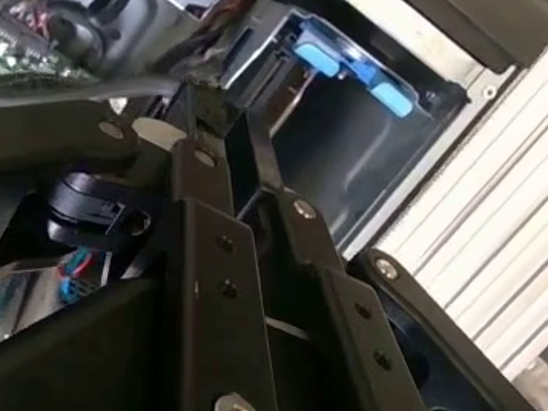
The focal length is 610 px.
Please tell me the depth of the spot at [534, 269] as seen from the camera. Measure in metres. 0.47 m
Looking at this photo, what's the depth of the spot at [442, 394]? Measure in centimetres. 11 cm
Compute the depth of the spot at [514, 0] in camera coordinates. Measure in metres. 0.20 m
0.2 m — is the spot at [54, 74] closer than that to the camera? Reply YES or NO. NO
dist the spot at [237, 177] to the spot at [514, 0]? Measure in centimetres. 12 cm
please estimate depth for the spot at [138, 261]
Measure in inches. 4 in
